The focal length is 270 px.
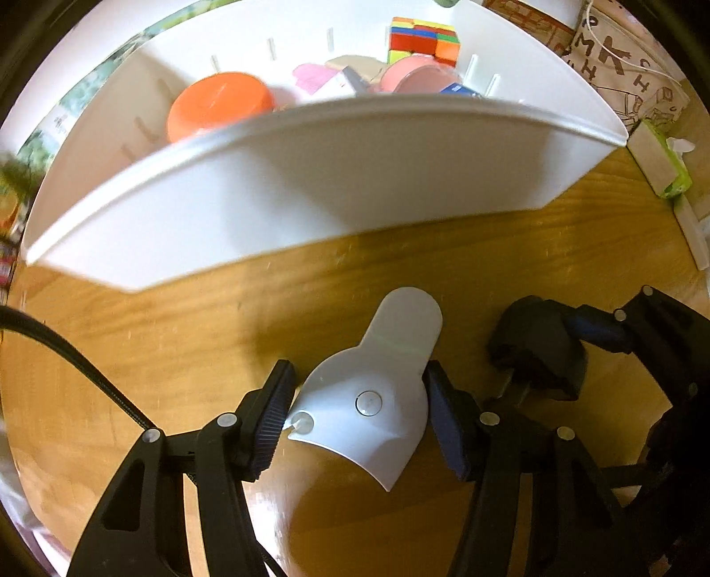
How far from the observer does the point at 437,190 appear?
11.9 centimetres

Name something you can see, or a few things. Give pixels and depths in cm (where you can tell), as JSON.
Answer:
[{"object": "green tissue pack", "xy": [661, 164]}, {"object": "printed cloth bag", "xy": [621, 57]}, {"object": "wooden table", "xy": [177, 337], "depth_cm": 12.9}, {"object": "orange bowl", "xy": [220, 104], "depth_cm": 12.4}, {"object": "white plastic adapter", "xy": [377, 391], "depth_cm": 9.9}, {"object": "pink cup", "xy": [414, 73], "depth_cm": 11.9}]

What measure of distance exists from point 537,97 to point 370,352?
0.617 ft

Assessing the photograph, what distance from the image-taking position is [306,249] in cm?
14.1

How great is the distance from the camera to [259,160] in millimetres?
77

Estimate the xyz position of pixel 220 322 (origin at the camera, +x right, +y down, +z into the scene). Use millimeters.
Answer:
(-72, 14, 131)

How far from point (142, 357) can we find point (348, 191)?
15.1cm

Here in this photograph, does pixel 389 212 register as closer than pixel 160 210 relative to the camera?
No

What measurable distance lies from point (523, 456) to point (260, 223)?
13.4cm

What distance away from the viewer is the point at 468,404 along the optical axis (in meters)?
0.081

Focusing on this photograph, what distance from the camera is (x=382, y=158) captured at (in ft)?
0.300

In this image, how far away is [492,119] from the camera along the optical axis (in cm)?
7.2

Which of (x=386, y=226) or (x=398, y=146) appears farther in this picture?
(x=386, y=226)

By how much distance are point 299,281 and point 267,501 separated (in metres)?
0.119

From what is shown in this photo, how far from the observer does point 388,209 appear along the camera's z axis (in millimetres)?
129

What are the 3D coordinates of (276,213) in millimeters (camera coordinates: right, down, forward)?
(-35, -36, 112)

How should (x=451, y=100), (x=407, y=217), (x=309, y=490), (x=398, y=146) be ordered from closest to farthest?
(x=451, y=100) < (x=398, y=146) < (x=309, y=490) < (x=407, y=217)

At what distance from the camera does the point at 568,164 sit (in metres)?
0.102
